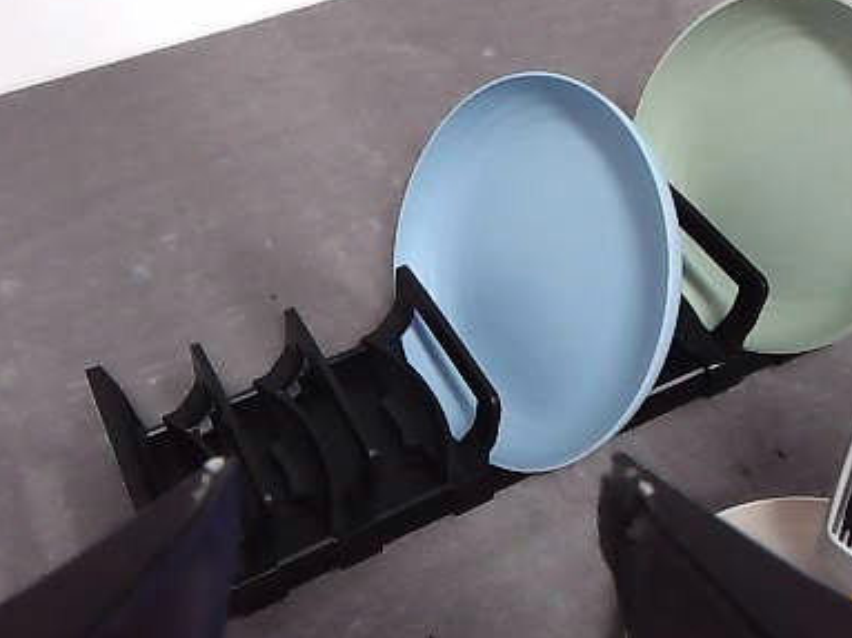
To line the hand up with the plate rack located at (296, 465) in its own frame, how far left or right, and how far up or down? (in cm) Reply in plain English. In gripper coordinates, pointing the fingers straight at the plate rack located at (296, 465) calls for a shift of 7 centimeters to the left and 20 centimeters down.
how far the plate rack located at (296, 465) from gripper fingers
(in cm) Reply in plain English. Right now, the plate rack located at (296, 465) is 41 centimeters from the gripper tips.
